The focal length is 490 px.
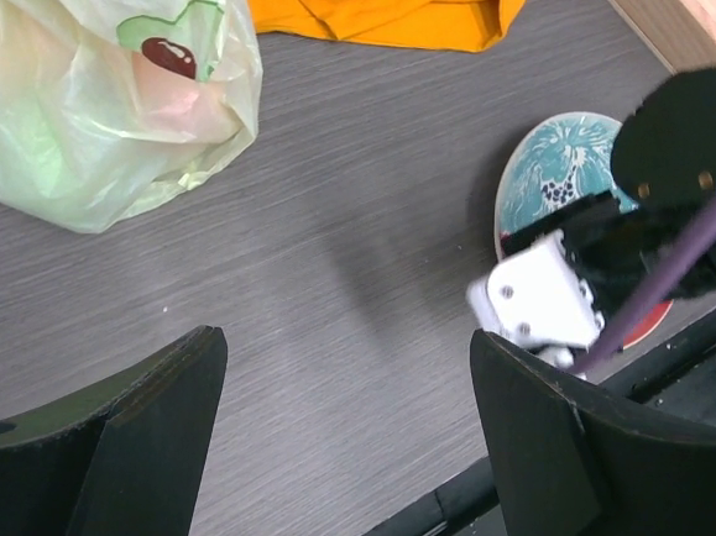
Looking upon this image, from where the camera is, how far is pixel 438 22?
16.39 inches

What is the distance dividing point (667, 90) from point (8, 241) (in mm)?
364

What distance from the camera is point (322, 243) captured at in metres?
0.372

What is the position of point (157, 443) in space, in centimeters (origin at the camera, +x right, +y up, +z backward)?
(-4.1, -3.6, -9.7)

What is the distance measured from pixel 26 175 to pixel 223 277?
135 millimetres

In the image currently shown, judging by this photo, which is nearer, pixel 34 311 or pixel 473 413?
pixel 34 311

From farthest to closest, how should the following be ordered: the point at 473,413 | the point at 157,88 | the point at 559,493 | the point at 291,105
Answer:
1. the point at 473,413
2. the point at 291,105
3. the point at 157,88
4. the point at 559,493

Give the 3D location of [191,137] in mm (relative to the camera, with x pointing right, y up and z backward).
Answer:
(-96, 75, -278)

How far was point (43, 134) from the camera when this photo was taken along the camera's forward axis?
0.243m

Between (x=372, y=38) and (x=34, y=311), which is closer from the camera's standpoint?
(x=34, y=311)

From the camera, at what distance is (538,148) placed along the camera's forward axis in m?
0.410

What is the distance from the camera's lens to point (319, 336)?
365 mm

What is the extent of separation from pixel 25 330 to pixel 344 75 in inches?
11.45

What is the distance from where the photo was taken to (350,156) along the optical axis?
38.6 centimetres

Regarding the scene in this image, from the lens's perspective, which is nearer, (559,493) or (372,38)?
(559,493)

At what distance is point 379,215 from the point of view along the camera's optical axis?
1.278 feet

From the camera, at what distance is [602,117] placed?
0.426 meters

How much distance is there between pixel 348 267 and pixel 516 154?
165mm

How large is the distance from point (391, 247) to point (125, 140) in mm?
208

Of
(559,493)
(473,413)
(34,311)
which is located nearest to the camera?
(559,493)

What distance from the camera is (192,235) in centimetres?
34.1

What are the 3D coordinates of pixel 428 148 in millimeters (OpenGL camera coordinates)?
(59, 100, -409)

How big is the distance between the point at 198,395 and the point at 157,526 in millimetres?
32
